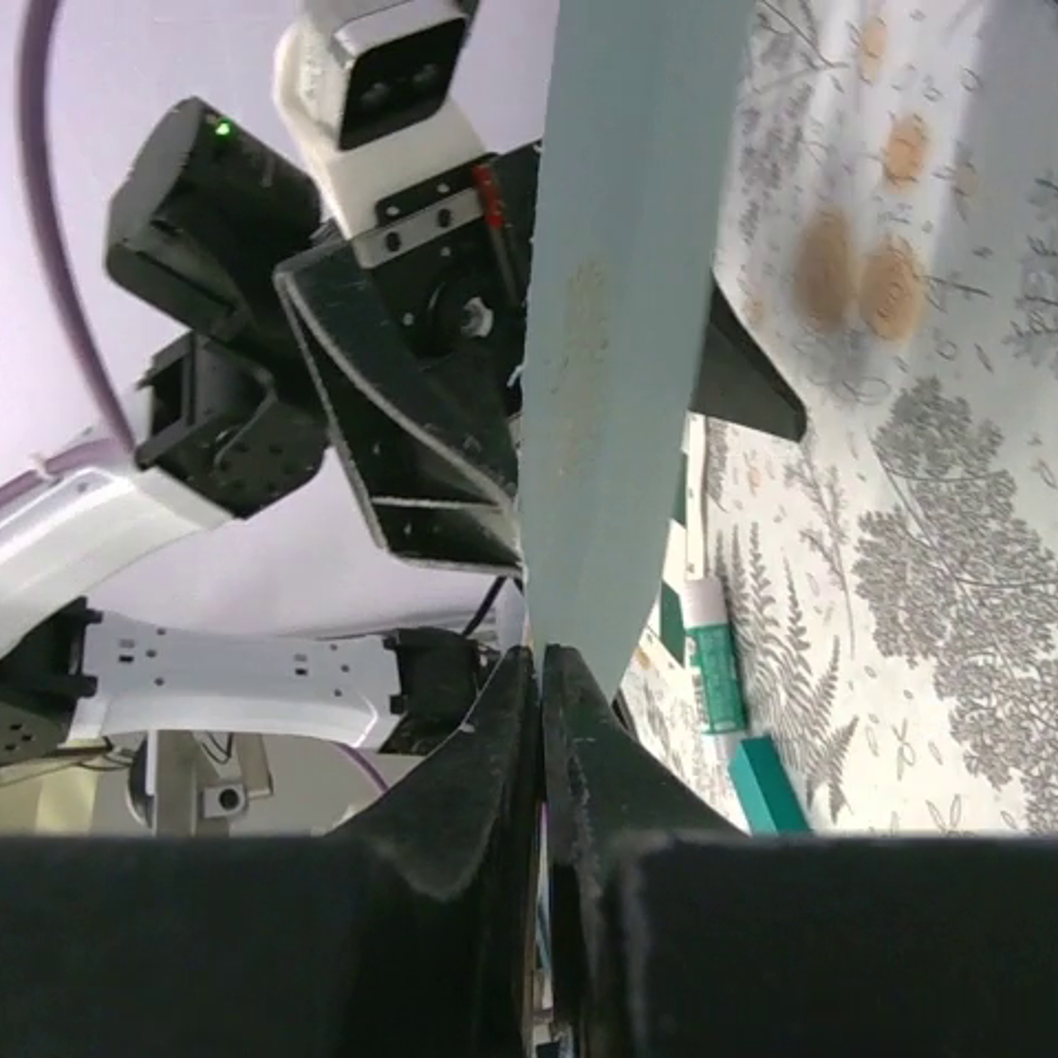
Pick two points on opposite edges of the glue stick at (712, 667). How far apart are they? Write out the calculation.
Physical span ≈ 6.9 cm
Edges: (697, 577), (723, 732)
Apparent span = √((723 − 697)² + (732 − 577)²) = 157 px
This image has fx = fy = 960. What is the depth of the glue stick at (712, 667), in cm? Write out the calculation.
Distance = focal length × physical span ÷ apparent span = 960 × 6.9 ÷ 157 = 42.2 cm
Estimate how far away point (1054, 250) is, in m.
0.218
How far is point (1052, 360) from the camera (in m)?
0.222
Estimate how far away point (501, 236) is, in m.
0.310
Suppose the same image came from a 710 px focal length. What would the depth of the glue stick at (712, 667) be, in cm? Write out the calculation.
Distance = focal length × physical span ÷ apparent span = 710 × 6.9 ÷ 157 = 31.2 cm
